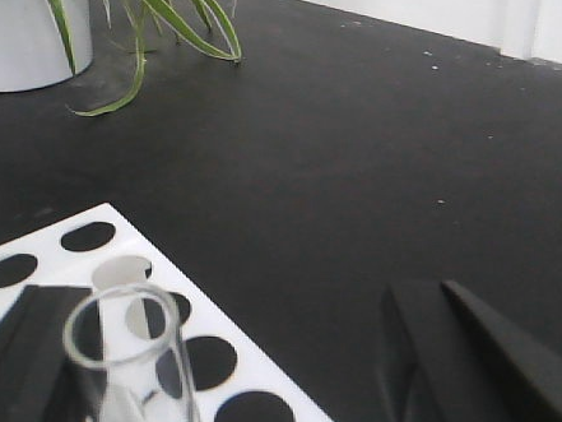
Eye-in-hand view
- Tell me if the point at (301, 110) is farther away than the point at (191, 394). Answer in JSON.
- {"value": true}
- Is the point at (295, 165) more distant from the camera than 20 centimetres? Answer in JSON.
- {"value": true}
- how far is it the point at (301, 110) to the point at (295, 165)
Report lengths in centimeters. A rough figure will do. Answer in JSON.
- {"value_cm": 10}
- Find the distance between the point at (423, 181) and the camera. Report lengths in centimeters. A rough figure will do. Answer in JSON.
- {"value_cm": 47}
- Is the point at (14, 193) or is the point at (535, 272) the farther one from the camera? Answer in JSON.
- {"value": "point at (14, 193)"}
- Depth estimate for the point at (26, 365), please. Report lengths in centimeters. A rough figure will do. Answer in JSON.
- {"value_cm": 9}
